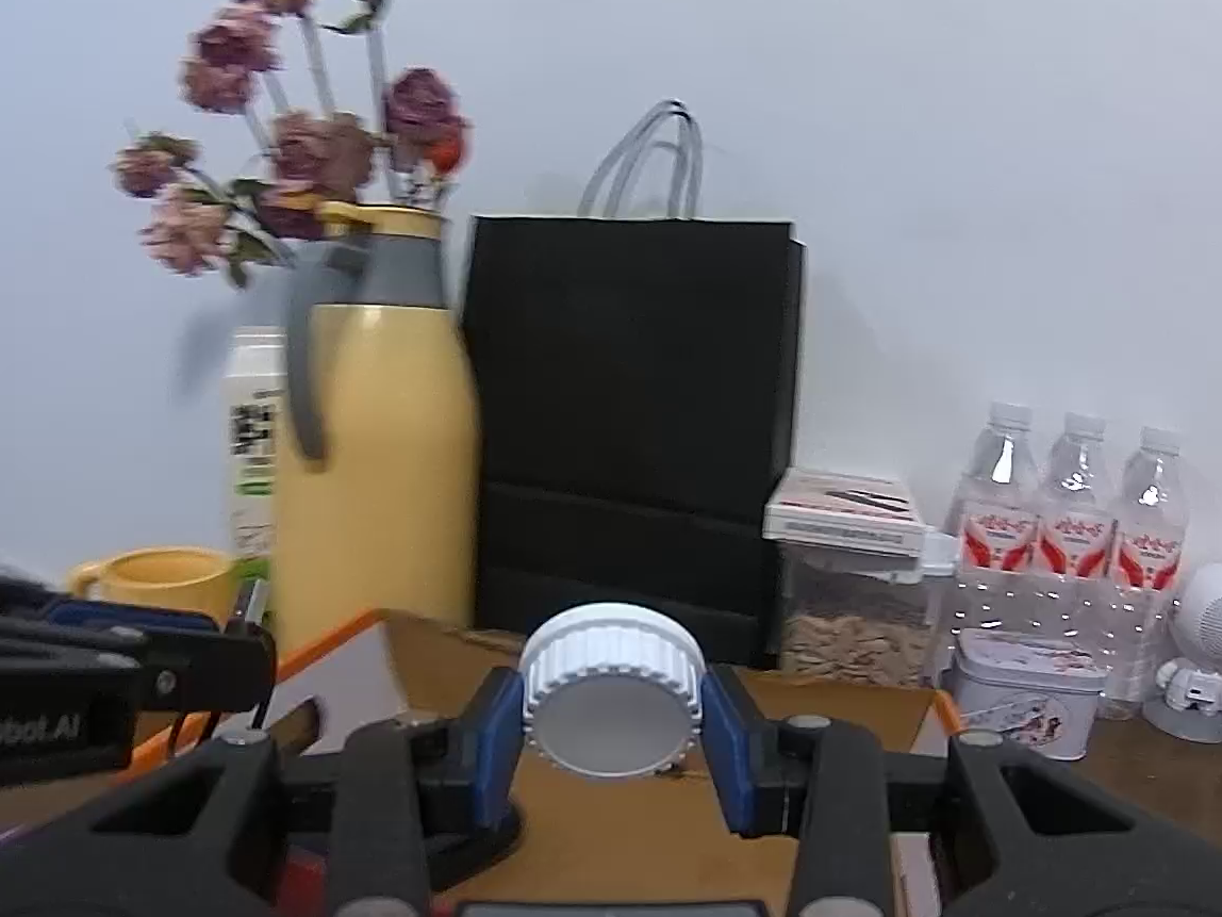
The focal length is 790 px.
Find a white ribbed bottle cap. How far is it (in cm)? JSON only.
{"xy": [613, 674], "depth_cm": 13.7}
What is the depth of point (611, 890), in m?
0.324
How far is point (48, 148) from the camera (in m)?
0.877
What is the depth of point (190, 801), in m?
0.078
